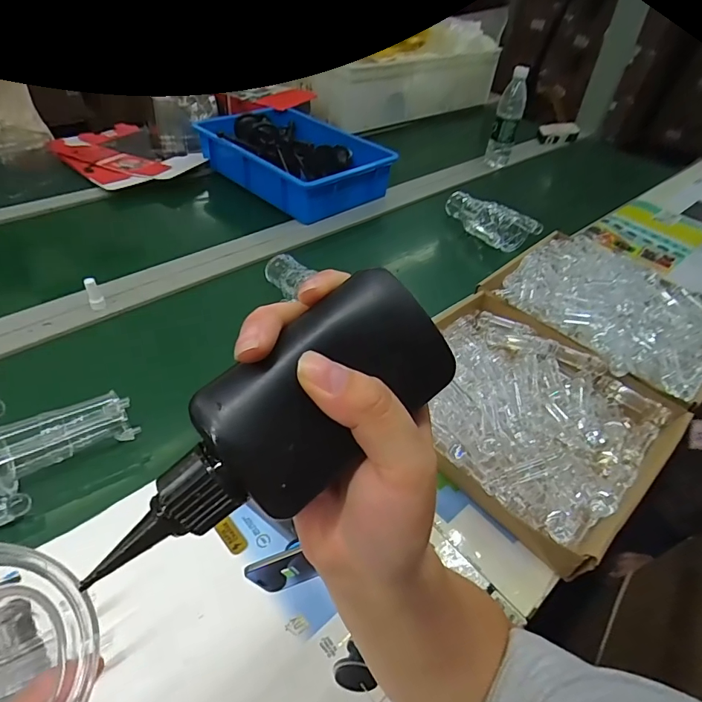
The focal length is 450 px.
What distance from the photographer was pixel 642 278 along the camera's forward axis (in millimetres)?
698

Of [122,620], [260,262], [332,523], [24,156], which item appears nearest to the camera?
[332,523]

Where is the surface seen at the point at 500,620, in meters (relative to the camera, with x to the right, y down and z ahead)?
(0.106, 0.191, 0.320)

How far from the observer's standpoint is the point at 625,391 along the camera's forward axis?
591 millimetres

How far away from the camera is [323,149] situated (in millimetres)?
956

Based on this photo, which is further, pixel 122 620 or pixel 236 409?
pixel 122 620

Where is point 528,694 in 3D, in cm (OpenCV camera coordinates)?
(10.4, 20.2, 26.5)

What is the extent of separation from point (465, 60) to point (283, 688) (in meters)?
1.821

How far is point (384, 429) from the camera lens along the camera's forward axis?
0.152 metres

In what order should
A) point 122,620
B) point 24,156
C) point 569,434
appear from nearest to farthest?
point 122,620
point 569,434
point 24,156

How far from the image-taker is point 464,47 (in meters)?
1.540

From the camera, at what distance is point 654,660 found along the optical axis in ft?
1.909

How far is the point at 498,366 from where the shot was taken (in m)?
0.564

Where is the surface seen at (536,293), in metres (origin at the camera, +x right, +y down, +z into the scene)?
(0.281, -0.087, 0.685)

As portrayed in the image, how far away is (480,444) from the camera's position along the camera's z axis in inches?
18.93

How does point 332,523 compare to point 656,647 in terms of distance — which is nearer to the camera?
point 332,523

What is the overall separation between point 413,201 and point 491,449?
70.3 centimetres

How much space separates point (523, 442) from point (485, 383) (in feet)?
0.255

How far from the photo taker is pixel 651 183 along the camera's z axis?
4.791ft

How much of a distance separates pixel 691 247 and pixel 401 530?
1185 millimetres

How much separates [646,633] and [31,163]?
4.462 feet

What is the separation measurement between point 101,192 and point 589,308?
0.977 m

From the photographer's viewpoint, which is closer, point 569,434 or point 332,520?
point 332,520
